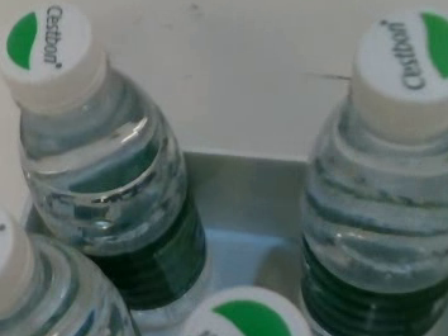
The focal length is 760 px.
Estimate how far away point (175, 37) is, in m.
0.467
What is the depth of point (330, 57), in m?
0.434
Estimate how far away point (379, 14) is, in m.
0.438
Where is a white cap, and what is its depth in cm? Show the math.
Position in the image: (416, 61)
Endpoints: (408, 141), (423, 11)
Size in the image = sqrt((423 - 408)^2 + (141 - 11)^2) = 131 px
True size: about 3.4 cm
Depth = focal length * true size / size in the image = 760 * 3.4 / 131 = 19.7 cm
